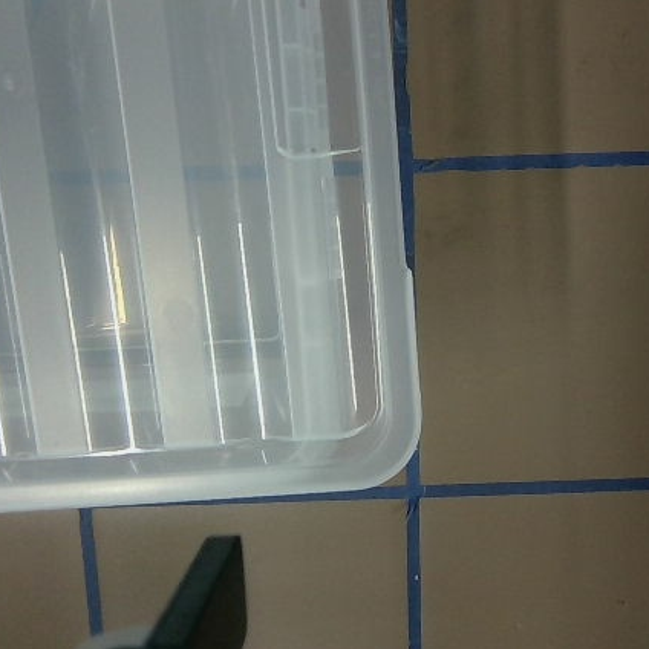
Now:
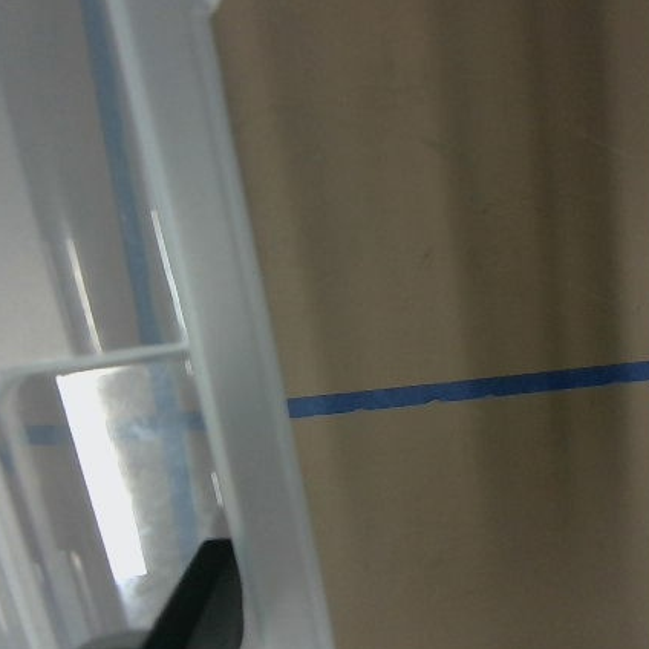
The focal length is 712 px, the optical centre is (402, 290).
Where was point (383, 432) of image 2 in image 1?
[544, 186]
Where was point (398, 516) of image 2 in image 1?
[549, 251]
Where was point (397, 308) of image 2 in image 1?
[561, 96]
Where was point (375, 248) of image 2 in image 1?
[551, 54]
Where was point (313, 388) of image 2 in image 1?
[500, 149]
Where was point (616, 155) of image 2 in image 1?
out of view
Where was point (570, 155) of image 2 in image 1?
out of view
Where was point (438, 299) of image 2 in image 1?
[589, 92]
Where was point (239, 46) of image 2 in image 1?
out of view
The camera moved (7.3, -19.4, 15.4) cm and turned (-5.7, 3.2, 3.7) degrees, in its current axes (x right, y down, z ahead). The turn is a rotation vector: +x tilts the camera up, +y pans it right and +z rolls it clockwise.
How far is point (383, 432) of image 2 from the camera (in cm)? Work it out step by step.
In image 1: (544, 186)
Lens distortion: small
Corrected for the turn = (544, 186) rotated by (5.7, -3.2, -3.7) degrees = (496, 106)
Disparity in y = 106 - 432 = -326 px
Pixels from centre = 106 - 290 = -184 px
Depth = (focal length × move down - pixels from centre × move ahead) / disparity = (712 × (-19.4) - (-184) × 15.4) / (-326) = (-13812.8 - (-2833.6)) / (-326) = -10979.2 / (-326) = 33.7 cm
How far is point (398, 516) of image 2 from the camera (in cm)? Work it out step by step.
In image 1: (549, 251)
Lens distortion: small
Corrected for the turn = (549, 251) rotated by (5.7, -3.2, -3.7) degrees = (504, 172)
Disparity in y = 172 - 516 = -344 px
Pixels from centre = 172 - 290 = -118 px
Depth = (focal length × move down - pixels from centre × move ahead) / disparity = (712 × (-19.4) - (-118) × 15.4) / (-344) = (-13812.8 - (-1817.2)) / (-344) = -11995.6 / (-344) = 34.9 cm
